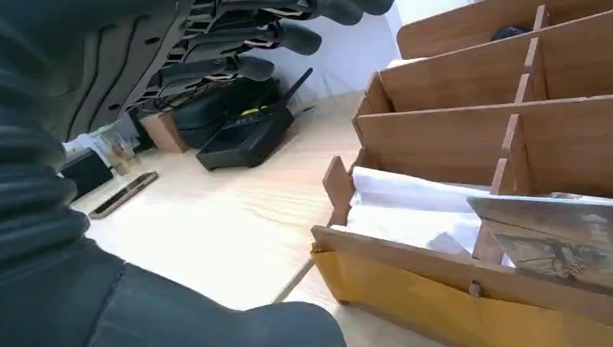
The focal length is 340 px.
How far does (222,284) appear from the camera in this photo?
31.4 centimetres

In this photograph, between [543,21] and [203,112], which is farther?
[203,112]

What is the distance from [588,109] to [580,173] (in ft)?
0.111

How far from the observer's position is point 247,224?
39.9 cm

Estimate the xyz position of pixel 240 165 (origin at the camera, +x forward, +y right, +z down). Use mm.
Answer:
(582, -114, -14)

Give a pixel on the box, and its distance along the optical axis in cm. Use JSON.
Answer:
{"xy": [461, 122], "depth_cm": 17.9}

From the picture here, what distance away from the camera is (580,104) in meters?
0.139

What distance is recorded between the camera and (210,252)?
1.237 feet

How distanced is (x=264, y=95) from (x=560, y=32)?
2.113ft

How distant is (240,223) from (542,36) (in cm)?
34.0

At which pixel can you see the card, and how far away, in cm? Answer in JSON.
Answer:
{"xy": [562, 239], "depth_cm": 8.9}

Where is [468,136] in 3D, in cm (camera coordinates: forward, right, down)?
(18.2, 8.8, -2.0)

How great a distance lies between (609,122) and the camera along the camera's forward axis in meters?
0.137

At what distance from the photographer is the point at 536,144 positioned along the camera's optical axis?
160 mm

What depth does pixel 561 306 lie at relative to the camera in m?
0.115

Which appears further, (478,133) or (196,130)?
(196,130)

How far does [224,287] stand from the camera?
0.308 metres

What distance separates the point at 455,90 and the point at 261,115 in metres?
0.446
